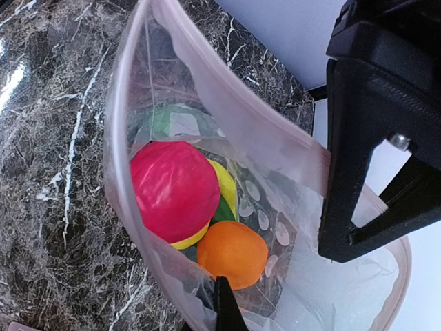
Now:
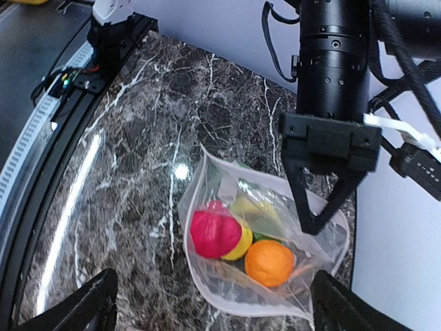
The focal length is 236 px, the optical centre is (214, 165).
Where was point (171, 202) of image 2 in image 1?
[72, 152]
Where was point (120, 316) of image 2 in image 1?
[1, 305]
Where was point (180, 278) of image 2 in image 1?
[75, 261]
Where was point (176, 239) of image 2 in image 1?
[72, 206]
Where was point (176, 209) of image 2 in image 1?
[77, 163]
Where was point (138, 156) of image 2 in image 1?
[40, 80]
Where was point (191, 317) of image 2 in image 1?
[90, 313]
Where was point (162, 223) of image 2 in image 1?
[56, 182]
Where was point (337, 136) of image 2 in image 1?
moved
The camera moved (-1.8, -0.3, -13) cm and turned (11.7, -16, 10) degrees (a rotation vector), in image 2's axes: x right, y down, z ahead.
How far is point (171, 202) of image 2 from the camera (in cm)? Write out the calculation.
Same point in image 1: (72, 152)
Lens distortion: too large to triangulate
Estimated depth ~ 42.4 cm
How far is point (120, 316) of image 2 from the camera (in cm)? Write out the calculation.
Same point in image 1: (1, 305)
Lens distortion: too large to triangulate
Estimated depth ~ 32.1 cm
